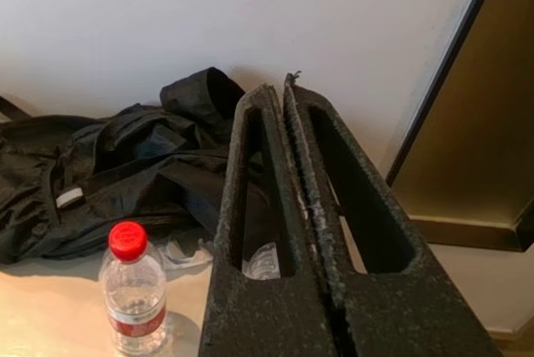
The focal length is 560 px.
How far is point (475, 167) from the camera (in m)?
0.890
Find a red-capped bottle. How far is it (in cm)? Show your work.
Position in the image: (133, 277)
Endpoints: (104, 294), (166, 281)
Span in pixels = √((166 - 104)² + (294 - 281)²) = 63 px
Actual span ≈ 5.7 cm
Distance = focal length · actual span / span in pixels = 560 · 5.7 / 63 = 50.7 cm
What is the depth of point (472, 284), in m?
1.196
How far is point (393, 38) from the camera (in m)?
0.666
